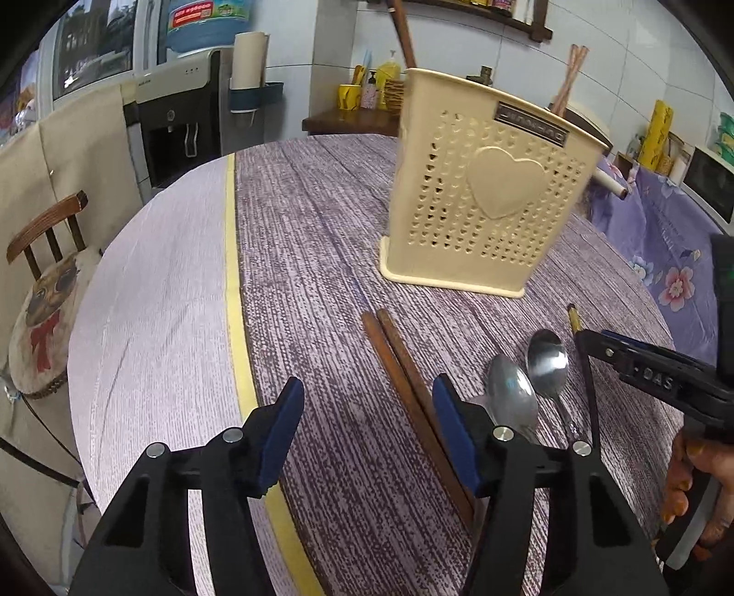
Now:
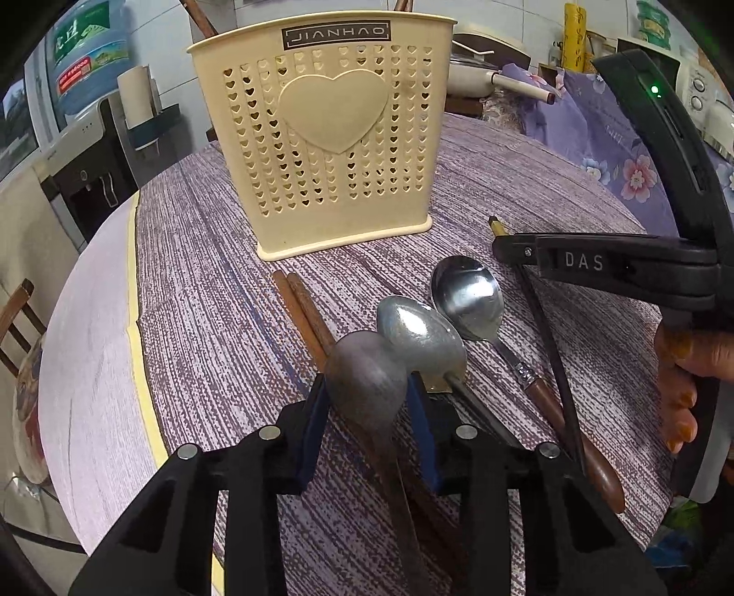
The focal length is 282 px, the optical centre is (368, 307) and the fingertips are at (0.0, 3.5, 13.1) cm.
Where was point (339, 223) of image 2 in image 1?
[461, 271]
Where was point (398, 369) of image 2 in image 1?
[501, 414]
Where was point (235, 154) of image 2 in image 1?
[415, 183]
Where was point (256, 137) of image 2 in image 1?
[439, 178]
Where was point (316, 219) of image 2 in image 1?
[446, 261]
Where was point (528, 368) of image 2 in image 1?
[575, 427]
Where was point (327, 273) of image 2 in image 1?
[444, 310]
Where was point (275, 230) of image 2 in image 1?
[410, 257]
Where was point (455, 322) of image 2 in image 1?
[536, 382]
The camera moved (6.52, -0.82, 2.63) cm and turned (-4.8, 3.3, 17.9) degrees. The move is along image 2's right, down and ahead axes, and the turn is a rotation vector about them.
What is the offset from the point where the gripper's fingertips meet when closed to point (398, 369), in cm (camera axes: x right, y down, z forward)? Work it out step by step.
Match in image 1: (501, 414)
Lens distortion: too large to triangulate
Depth by eye ≈ 11.2 cm
Right of the camera = (x - centre x) × depth / focal length = (398 - 368) × 11.2 / 282 = 1.2 cm
Down from the camera = (y - centre y) × depth / focal length = (369 - 307) × 11.2 / 282 = 2.5 cm
Offset = (right, down, depth) - fingertips = (1.2, 2.5, 11.2) - (0.0, 3.5, 13.1) = (1.2, -1.0, -1.9) cm
Between the fingers? maybe
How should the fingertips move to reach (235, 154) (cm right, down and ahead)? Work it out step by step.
Match in image 1: (415, 183)
Lens distortion: too large to triangulate
Depth by eye ≈ 12.5 cm
Right of the camera ≈ -7.2 cm
Down from the camera ≈ -8.4 cm
Offset = (right, down, depth) - fingertips = (-7.2, -8.4, 12.5) - (0.0, 3.5, 13.1) = (-7.2, -11.9, -0.6) cm
Between the fingers? no
